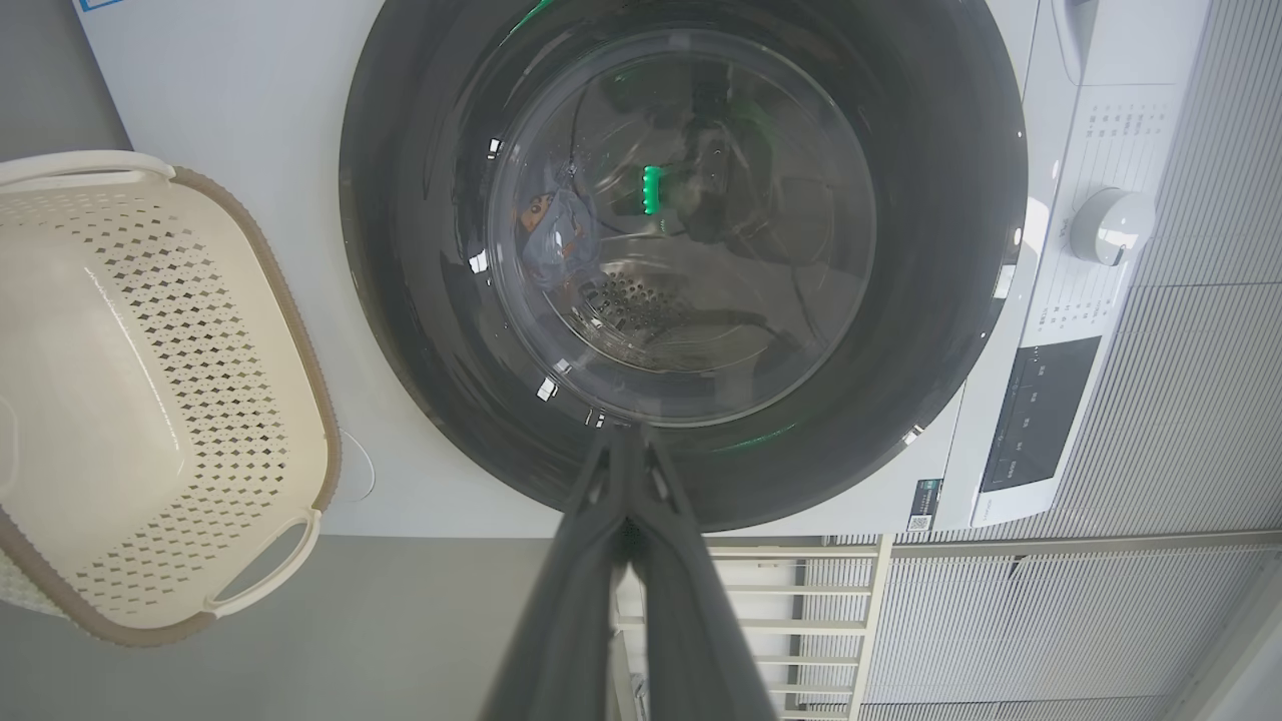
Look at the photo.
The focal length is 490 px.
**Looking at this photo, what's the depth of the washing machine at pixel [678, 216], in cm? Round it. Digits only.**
40

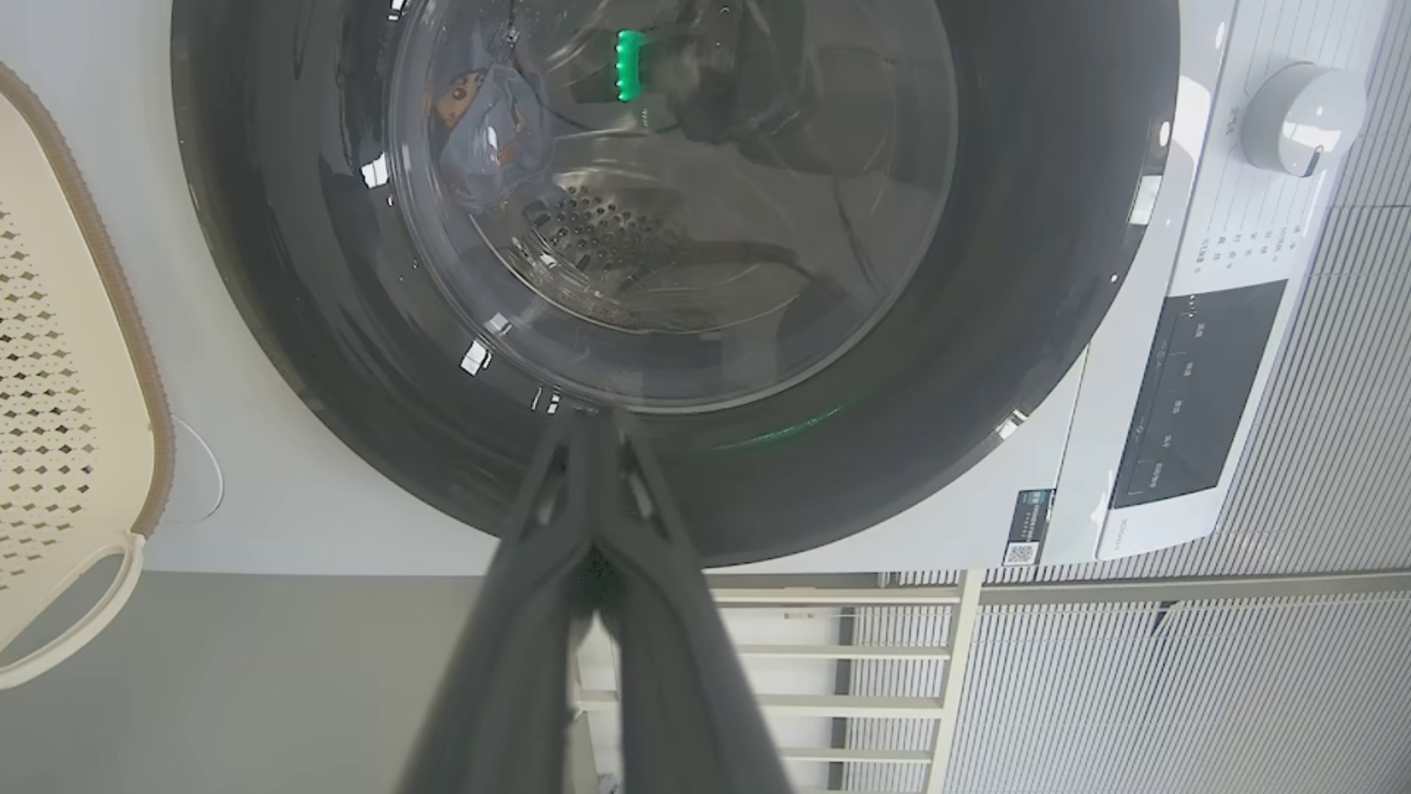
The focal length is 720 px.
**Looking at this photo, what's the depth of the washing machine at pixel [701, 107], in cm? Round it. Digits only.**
40

